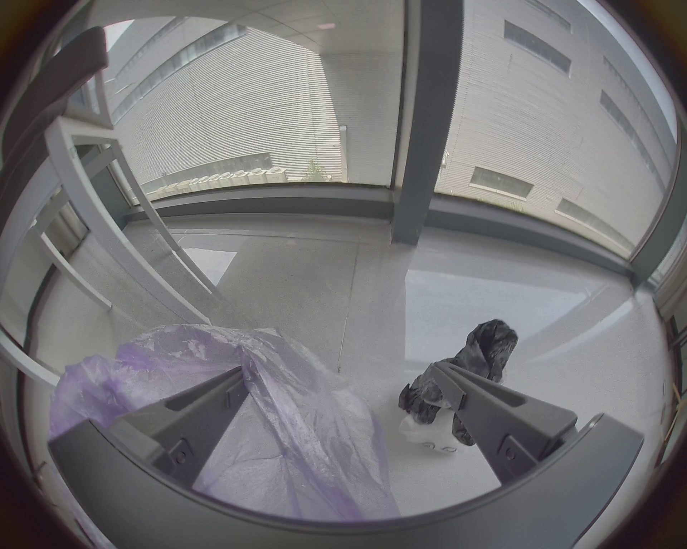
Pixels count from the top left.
### How far is point (228, 169) from where the picture was taken?
Options: 50.1 centimetres | 103.4 centimetres
50.1 centimetres

### How far is point (344, 220) from where the picture was taken?
Options: 45.6 centimetres | 137.7 centimetres | 79.3 centimetres
45.6 centimetres

### How far is point (393, 154) from where the picture was taken?
Options: 78.9 centimetres | 38.9 centimetres
38.9 centimetres

### How far is point (387, 246) from where the picture was taken?
Options: 69.7 centimetres | 125.0 centimetres | 38.8 centimetres | 21.7 centimetres
38.8 centimetres

### How far is point (424, 422) from where the picture was taken?
Options: 16.6 centimetres | 34.1 centimetres | 4.0 centimetres | 8.1 centimetres
16.6 centimetres

### How far is point (362, 128) from where the picture was taken?
Options: 12.0 centimetres | 17.3 centimetres | 24.9 centimetres | 35.7 centimetres
35.7 centimetres

### In this picture, how far from the camera is point (312, 282)?
Options: 18.7 centimetres | 34.9 centimetres | 64.8 centimetres | 120.6 centimetres
34.9 centimetres

